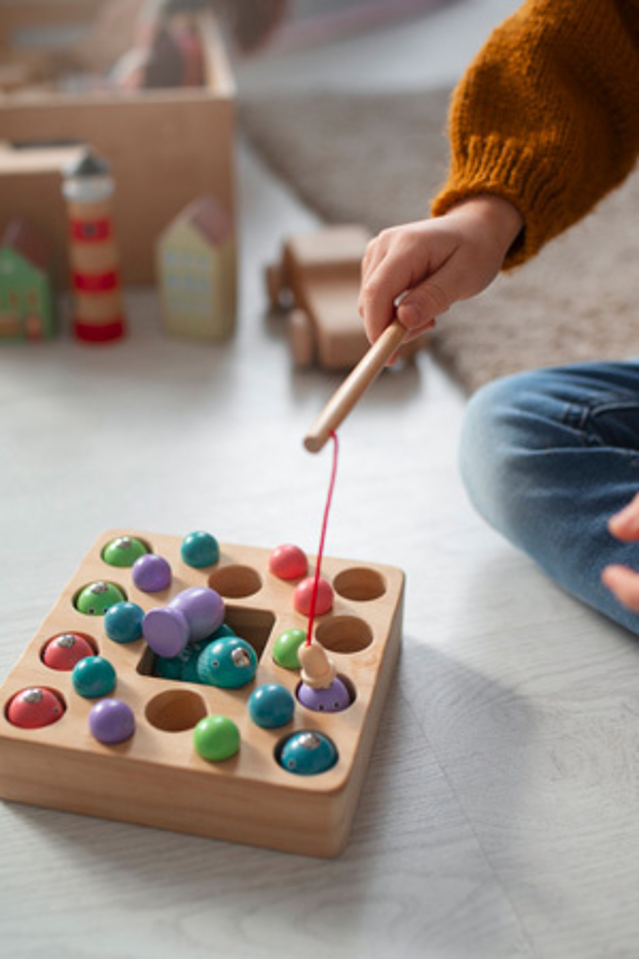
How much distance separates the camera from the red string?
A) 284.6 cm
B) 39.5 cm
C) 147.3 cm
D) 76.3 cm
D)
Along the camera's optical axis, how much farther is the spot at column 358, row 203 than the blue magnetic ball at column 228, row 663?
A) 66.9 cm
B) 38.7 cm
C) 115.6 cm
A)
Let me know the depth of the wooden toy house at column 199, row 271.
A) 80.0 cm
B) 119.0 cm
B)
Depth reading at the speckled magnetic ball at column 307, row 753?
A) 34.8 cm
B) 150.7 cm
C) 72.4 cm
C)
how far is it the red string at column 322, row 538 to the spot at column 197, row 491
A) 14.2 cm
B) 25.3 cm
B)
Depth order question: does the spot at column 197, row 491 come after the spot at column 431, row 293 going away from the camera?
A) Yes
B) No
A)
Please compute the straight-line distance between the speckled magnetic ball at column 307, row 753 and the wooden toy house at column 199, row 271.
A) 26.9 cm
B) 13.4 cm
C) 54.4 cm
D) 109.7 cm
C)
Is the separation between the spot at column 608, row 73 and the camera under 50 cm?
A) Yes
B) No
B)
